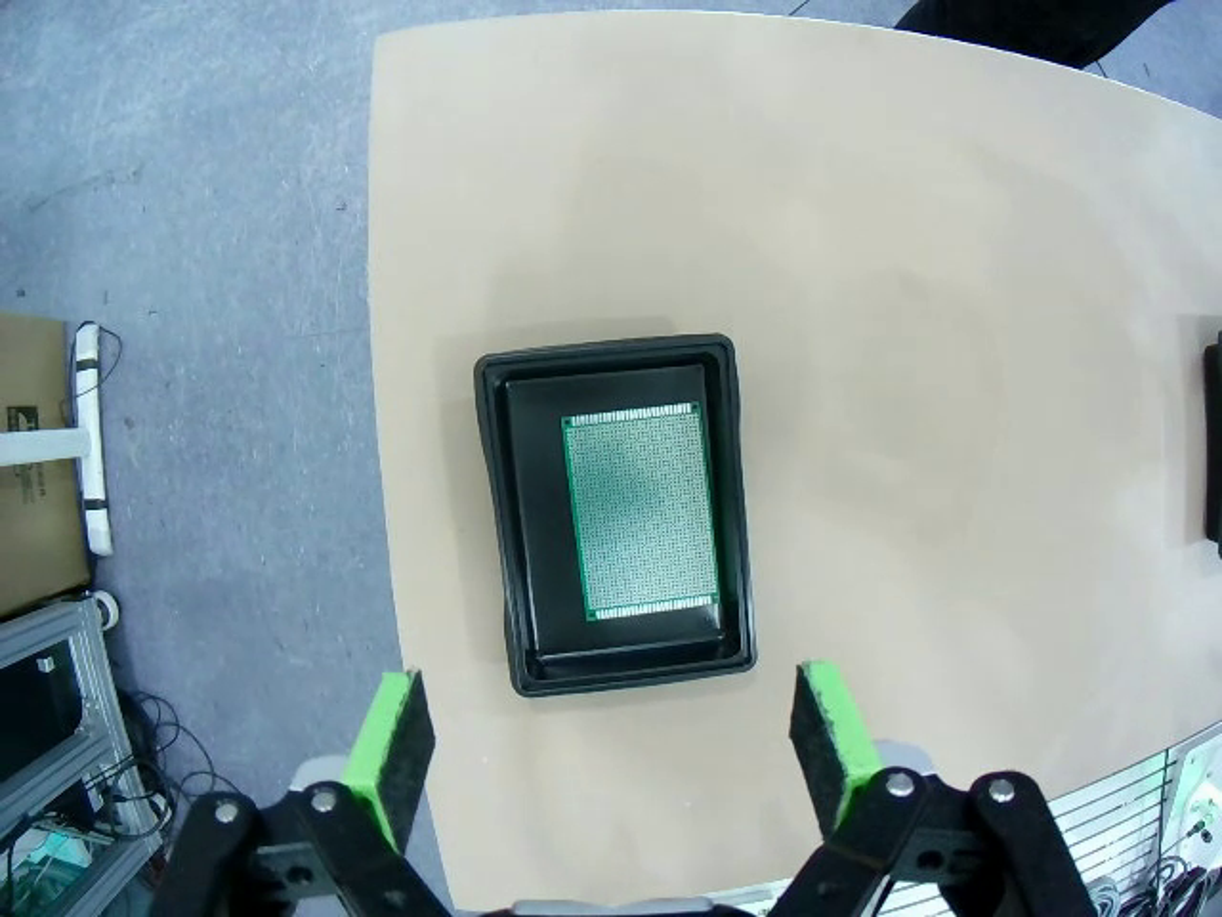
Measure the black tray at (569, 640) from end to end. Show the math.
Physical size ≈ 18.9 cm
Edge pixels: (601, 342), (635, 682)
Size in the image = √((635 - 601)² + (682 - 342)²) = 342 px
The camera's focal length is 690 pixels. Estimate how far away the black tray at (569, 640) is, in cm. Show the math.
Distance = focal length × physical size / size in the image = 690 × 18.9 / 342 = 38.1 cm
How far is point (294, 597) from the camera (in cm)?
126.4
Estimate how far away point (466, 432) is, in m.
0.386
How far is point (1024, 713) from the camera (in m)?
0.431
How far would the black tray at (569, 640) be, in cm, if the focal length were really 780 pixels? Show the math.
Distance = focal length × physical size / size in the image = 780 × 18.9 / 342 = 43.1 cm
